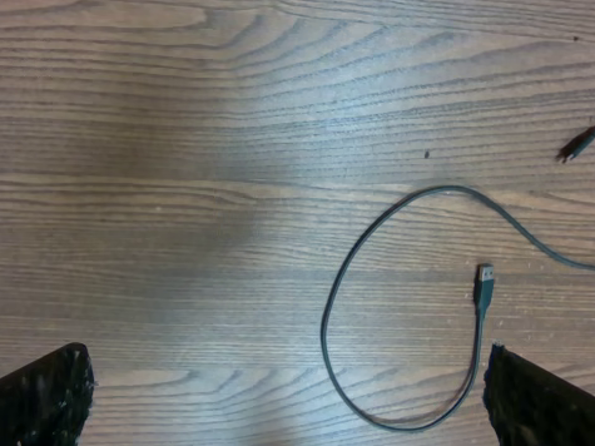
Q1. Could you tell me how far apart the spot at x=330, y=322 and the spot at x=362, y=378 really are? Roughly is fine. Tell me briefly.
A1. 6 cm

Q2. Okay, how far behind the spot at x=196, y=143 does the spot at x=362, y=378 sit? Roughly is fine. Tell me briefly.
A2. The spot at x=362, y=378 sits 6 cm further back.

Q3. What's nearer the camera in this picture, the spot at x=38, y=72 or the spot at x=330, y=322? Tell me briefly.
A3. The spot at x=38, y=72, by the look of it.

